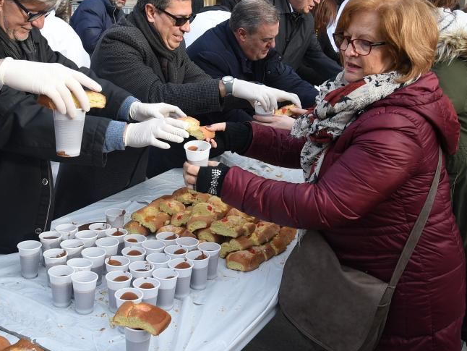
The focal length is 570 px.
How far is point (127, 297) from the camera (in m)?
1.983
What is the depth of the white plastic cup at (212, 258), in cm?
234.0
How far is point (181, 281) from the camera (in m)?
2.170
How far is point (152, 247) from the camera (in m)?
2.396
